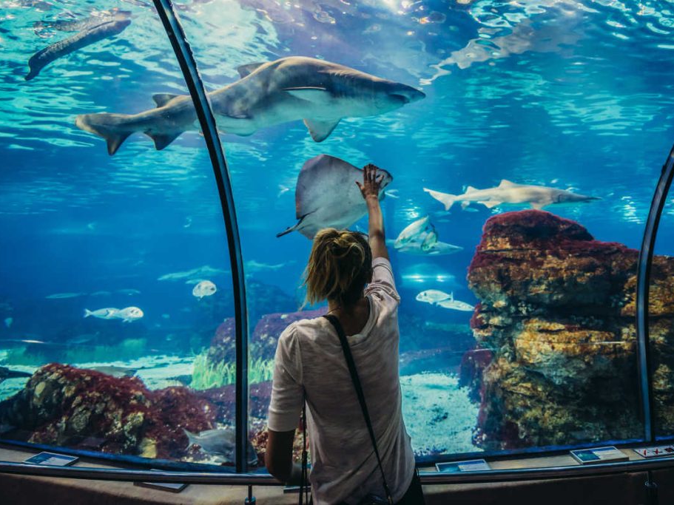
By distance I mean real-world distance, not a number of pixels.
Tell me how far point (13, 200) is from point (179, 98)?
40.1 m

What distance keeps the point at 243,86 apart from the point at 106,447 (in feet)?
13.0

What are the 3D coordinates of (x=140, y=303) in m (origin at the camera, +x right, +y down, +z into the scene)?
(-42.67, 11.07, 77.23)

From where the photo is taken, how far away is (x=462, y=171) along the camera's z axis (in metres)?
22.0

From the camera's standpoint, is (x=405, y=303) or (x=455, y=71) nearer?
(x=455, y=71)

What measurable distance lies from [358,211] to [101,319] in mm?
33525

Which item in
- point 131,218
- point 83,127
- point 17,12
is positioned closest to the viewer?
point 83,127

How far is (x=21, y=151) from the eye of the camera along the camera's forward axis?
1915 cm

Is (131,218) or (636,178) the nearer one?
(636,178)

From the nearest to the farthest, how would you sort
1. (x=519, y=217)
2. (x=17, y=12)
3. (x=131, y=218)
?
(x=519, y=217)
(x=17, y=12)
(x=131, y=218)

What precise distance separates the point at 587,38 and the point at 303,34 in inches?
282

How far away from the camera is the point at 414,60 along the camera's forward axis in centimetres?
998

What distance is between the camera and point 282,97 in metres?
3.46

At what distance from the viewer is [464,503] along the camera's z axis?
243 centimetres

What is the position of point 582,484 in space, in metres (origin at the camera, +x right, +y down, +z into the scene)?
(1.74, 1.64, 2.49)

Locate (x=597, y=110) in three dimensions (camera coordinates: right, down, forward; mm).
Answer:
(9667, -5271, 13048)

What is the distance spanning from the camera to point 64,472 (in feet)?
7.46

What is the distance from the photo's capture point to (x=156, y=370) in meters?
16.3

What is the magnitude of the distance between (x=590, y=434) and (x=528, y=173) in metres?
21.0

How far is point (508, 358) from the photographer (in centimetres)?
485

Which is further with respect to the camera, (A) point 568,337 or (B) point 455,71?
(B) point 455,71

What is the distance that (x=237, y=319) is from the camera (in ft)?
9.76

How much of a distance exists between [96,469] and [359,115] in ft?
12.2
